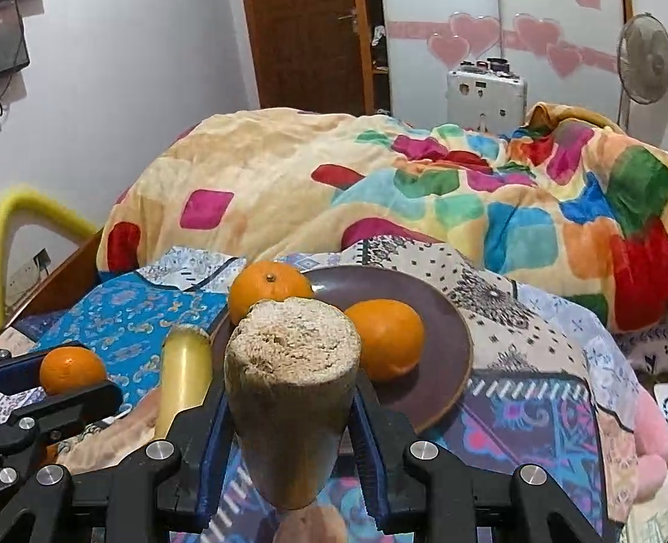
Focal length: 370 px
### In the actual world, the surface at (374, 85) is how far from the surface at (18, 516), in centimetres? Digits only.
214.7

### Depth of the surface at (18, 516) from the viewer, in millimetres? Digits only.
40

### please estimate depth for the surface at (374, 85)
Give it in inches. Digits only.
73.7

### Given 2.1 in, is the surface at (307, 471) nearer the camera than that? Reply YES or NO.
NO

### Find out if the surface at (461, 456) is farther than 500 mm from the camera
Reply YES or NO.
NO

